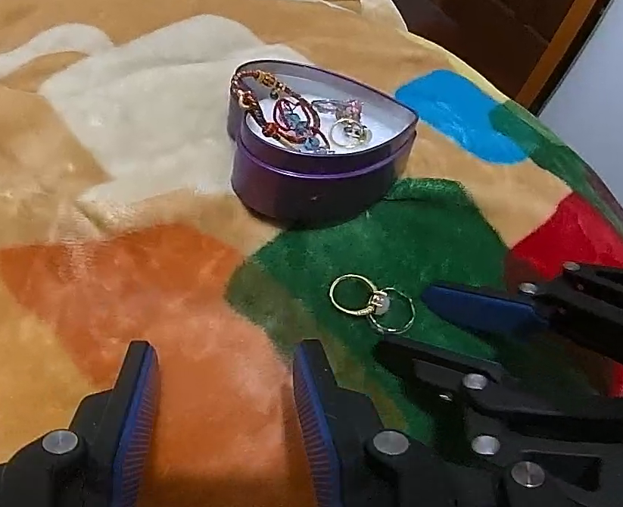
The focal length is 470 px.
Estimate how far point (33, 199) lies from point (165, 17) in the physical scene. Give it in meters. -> ~0.186 m.
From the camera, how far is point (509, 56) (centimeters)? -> ~180.0 cm.
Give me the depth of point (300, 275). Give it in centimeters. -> ~19.9 cm.
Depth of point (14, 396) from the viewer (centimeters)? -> ~10.0 cm.
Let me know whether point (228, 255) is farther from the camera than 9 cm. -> Yes.
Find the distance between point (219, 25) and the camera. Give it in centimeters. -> ~29.4 cm.
